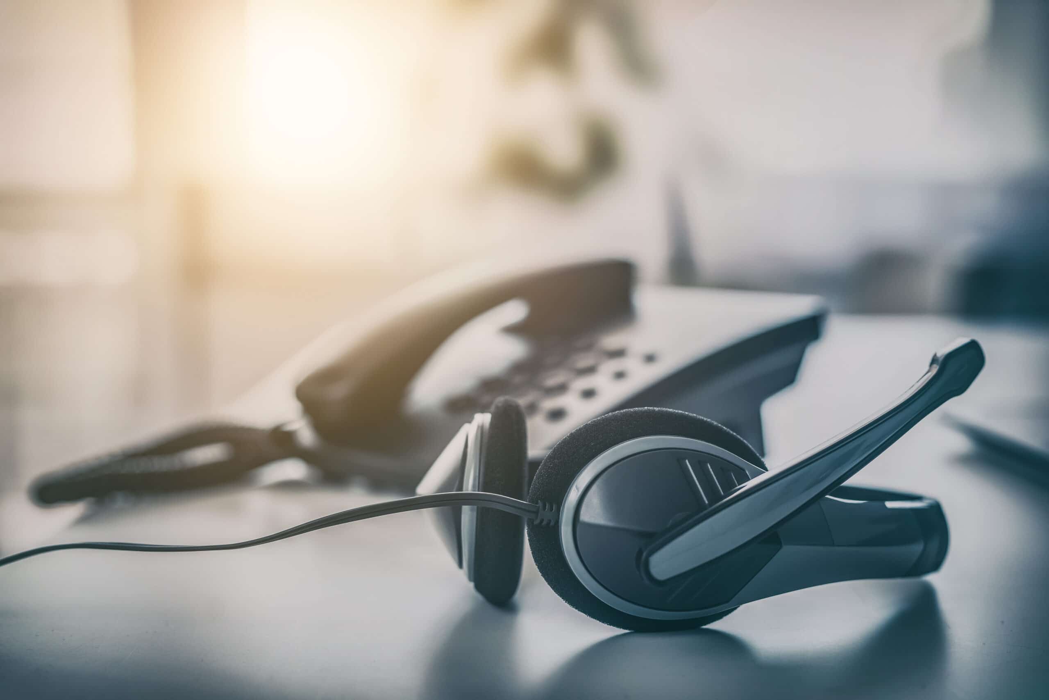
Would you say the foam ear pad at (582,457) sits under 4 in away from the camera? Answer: no
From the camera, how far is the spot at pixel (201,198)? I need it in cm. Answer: about 53.8 cm
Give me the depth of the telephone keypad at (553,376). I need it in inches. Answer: about 14.5 in
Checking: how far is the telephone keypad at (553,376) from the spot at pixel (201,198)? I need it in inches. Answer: about 12.3 in
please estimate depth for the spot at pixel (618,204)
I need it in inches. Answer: about 21.3 in
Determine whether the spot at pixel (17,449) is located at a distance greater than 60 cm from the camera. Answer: no
